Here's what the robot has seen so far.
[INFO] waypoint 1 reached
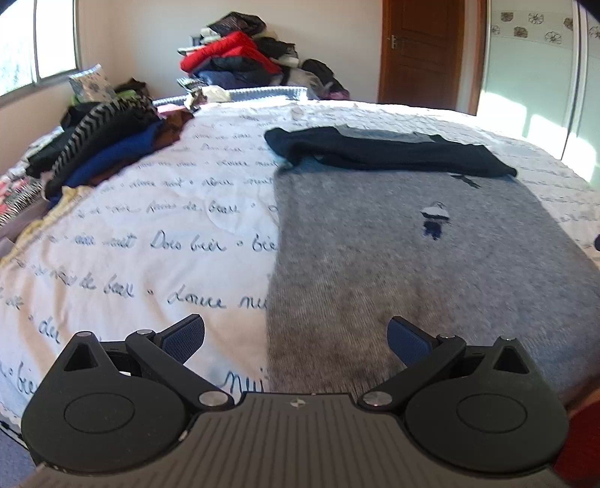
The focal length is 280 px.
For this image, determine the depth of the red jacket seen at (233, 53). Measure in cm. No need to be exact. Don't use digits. one hundred fifty centimetres
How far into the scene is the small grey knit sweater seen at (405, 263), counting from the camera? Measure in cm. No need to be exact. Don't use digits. twenty-three centimetres
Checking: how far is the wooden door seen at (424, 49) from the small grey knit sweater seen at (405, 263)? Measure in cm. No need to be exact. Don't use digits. two hundred eighty-seven centimetres
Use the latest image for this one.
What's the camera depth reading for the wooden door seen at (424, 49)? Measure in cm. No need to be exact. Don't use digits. one hundred ninety-seven centimetres
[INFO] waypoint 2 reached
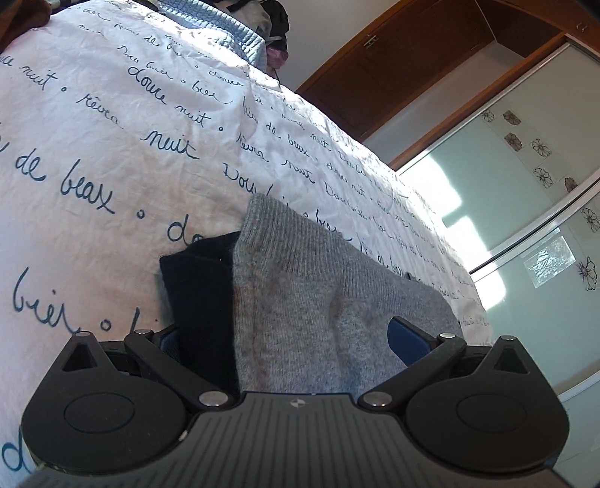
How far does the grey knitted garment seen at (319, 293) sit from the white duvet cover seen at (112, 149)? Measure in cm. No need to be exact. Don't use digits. seventeen centimetres
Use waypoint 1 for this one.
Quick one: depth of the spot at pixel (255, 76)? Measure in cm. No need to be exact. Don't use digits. one hundred sixty-four centimetres
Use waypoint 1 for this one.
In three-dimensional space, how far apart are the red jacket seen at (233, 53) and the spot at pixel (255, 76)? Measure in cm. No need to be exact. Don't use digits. twenty-four centimetres
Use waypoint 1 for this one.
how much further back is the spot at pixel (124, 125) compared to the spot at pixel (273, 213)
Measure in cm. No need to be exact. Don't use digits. fourteen centimetres
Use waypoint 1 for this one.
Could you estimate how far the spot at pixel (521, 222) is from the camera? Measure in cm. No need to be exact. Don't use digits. twenty-eight centimetres
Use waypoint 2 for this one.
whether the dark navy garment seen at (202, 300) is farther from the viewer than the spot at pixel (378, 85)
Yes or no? no
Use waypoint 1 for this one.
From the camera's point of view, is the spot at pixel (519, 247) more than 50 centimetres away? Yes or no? no
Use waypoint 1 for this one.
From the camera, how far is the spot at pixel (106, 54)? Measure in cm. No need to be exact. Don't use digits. one hundred seventy-three centimetres
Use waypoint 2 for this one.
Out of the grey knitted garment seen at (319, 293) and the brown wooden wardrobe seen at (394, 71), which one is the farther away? the brown wooden wardrobe
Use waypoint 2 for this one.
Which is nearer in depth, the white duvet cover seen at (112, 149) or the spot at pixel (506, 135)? the white duvet cover seen at (112, 149)
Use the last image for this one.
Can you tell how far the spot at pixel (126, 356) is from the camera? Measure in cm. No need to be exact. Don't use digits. eight centimetres
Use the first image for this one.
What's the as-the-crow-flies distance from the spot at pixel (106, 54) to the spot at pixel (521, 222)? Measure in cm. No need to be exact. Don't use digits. three hundred twenty-two centimetres
